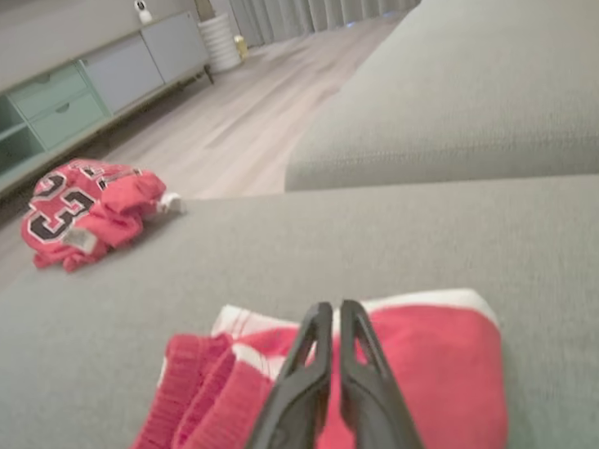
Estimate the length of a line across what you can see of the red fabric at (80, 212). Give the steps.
True size ≈ 16.6 cm
Edges: (25, 240), (154, 175)
Apparent size = √((154 - 25)² + (240 - 175)²) = 144 px
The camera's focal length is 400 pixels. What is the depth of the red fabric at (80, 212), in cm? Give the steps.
Depth = focal length · true size / apparent size = 400 · 16.6 / 144 = 46.1 cm
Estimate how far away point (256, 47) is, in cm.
381.3
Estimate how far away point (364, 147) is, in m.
0.55
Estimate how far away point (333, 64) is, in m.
2.44
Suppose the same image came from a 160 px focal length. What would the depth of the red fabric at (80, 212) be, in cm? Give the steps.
Depth = focal length · true size / apparent size = 160 · 16.6 / 144 = 18.4 cm
